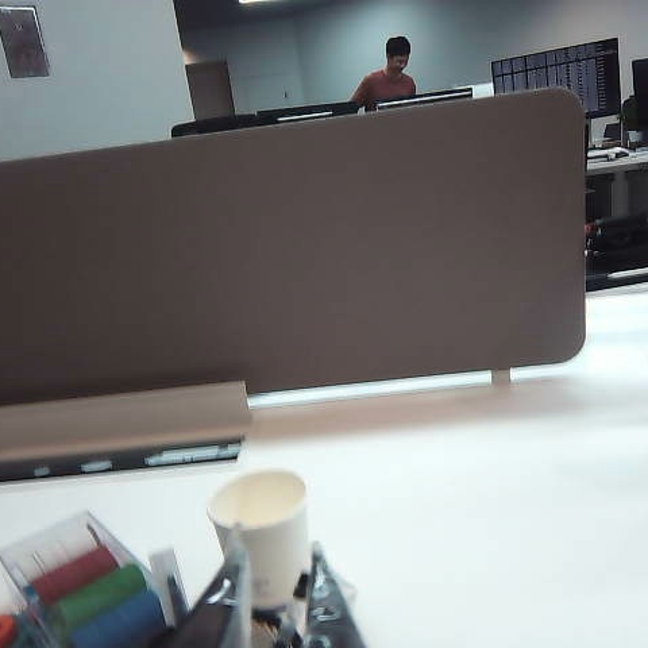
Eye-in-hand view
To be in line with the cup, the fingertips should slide 4.7 cm to the left.
